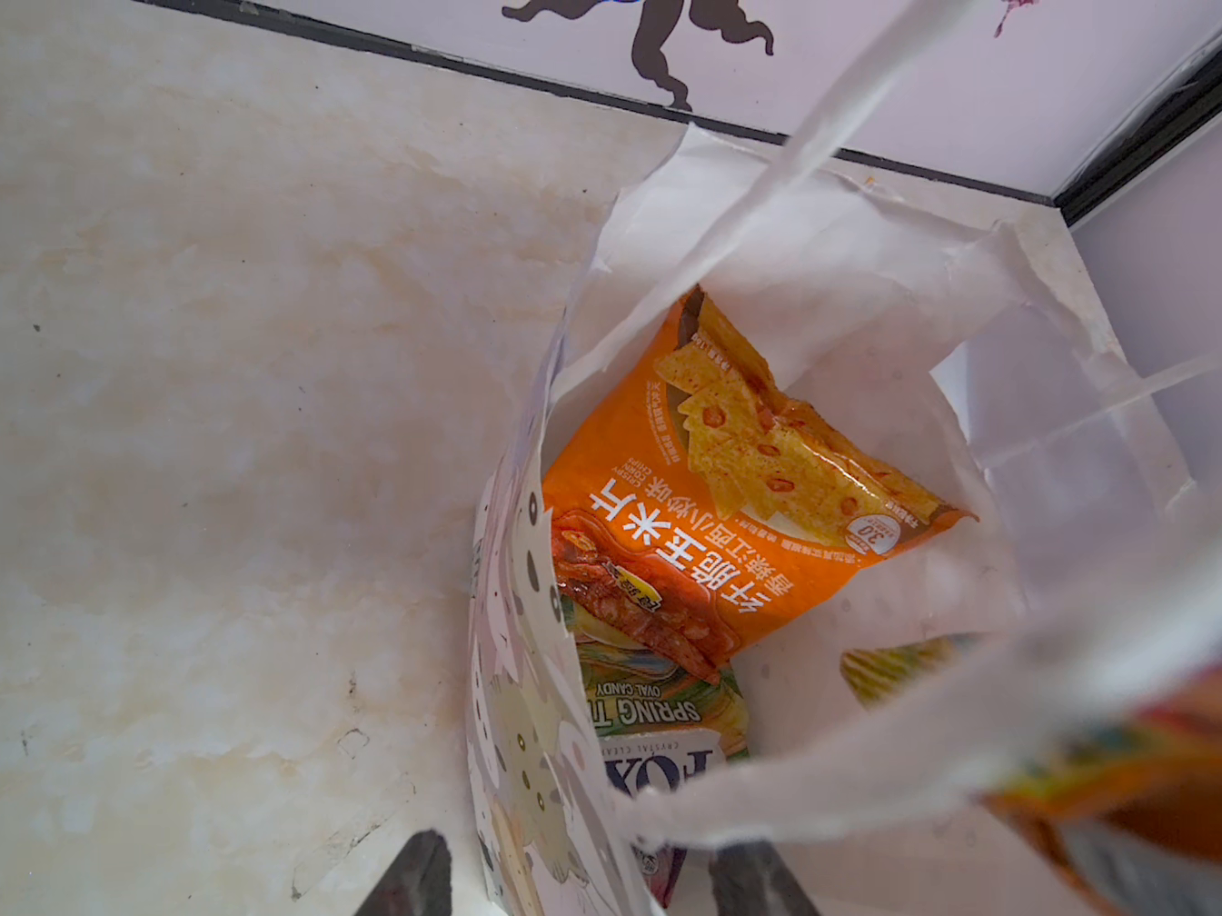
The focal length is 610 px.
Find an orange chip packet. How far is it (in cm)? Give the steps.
Position in the image: (724, 509)
Edges: (596, 410), (824, 600)
Size in the image = √((824 - 596)² + (600 - 410)²) = 297 px
Real size ≈ 12.4 cm
Distance from the camera = focal length × real size / size in the image = 610 × 12.4 / 297 = 25.5 cm
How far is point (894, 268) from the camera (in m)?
0.19
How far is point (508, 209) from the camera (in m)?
0.47
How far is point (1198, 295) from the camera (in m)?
0.67
